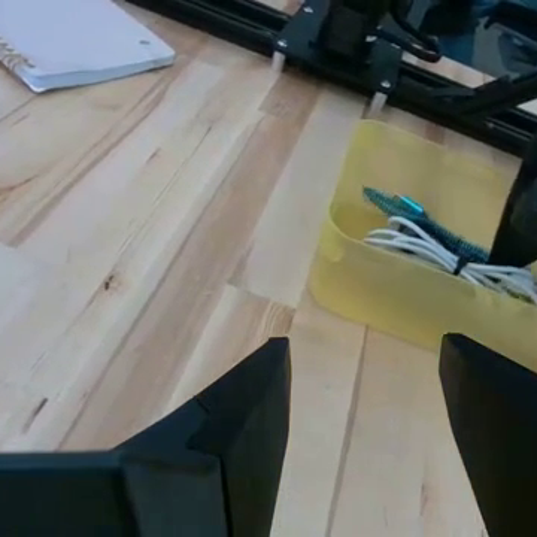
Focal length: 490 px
<question>Which one, up or down in the camera frame, makes the tool point straight at the spiral notebook at (69, 44)?</question>
<answer>up</answer>
<question>To grab the spiral notebook at (69, 44), do I steer left or right?</question>
<answer>left</answer>
<question>How far is the spiral notebook at (69, 44) beyond where the jaws currently end, along the gripper axis? (in cm) Just the number.</question>
<answer>32.4</answer>
